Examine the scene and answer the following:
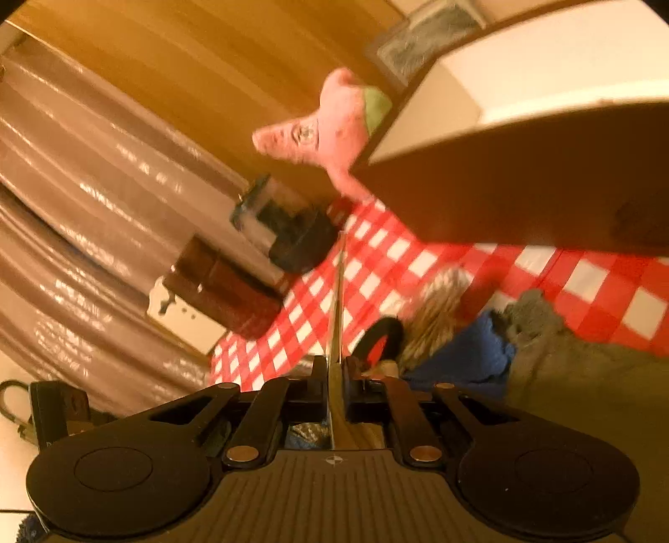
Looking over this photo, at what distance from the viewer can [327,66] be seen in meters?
0.49

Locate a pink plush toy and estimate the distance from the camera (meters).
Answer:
(326,134), 0.445 meters

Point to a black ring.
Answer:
[379, 334]

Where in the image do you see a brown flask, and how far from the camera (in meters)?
[222, 288], 0.481 meters

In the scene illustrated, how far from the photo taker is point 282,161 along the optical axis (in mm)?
541

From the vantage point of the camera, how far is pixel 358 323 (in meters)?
0.35

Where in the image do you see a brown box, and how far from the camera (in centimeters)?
(523, 176), 15.8 centimeters

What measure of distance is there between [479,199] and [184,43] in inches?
22.55

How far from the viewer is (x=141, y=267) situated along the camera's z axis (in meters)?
1.30

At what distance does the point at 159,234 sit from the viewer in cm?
127.2

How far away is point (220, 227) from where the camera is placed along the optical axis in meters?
1.36

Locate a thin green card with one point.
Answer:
(337,334)

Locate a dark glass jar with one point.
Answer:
(289, 234)

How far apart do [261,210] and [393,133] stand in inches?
9.49

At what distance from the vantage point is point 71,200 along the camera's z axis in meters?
1.06

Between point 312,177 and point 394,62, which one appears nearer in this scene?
point 394,62

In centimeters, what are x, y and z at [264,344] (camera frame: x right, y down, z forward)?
(-11.5, 9.1, 50.4)

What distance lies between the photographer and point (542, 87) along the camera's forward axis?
0.860 ft

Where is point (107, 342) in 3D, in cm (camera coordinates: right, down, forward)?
(-126.0, 29.8, 138.8)

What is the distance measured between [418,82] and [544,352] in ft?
1.08

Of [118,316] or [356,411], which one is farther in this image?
[118,316]

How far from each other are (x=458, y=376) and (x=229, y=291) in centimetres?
39.2

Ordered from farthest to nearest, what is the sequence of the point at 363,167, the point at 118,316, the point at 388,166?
the point at 118,316 > the point at 363,167 > the point at 388,166
